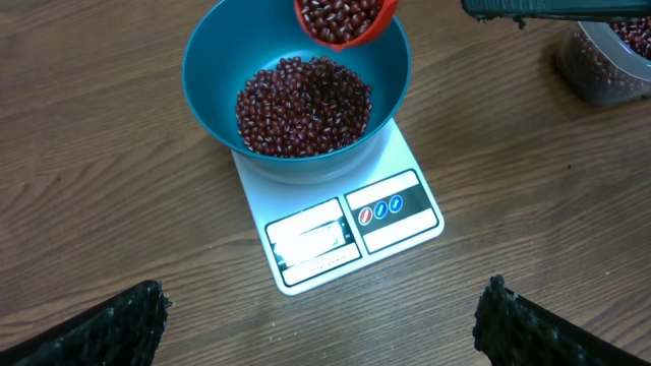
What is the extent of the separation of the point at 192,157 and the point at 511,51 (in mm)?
362

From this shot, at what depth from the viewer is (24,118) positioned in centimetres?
35.1

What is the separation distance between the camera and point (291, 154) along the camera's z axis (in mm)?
266

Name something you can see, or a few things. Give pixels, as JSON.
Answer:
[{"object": "clear tub", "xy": [605, 61]}]

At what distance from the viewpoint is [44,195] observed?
318 mm

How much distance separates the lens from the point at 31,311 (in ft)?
0.919

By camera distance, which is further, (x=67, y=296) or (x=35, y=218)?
(x=35, y=218)

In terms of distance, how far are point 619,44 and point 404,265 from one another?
0.850 ft

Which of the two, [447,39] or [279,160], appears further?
[447,39]

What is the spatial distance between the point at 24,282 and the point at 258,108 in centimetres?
25.8

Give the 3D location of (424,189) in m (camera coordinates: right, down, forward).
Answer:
(0.086, 0.005, 0.291)

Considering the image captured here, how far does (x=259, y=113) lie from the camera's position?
283 mm

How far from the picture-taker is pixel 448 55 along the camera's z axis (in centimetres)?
36.6

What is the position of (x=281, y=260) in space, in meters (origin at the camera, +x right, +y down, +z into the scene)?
(-0.038, 0.063, 0.273)

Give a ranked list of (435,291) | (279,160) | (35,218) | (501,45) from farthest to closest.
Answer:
(501,45), (35,218), (435,291), (279,160)

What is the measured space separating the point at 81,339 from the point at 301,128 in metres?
0.222

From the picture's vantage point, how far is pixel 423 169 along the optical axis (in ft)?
1.043

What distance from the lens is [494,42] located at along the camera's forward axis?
1.217 ft
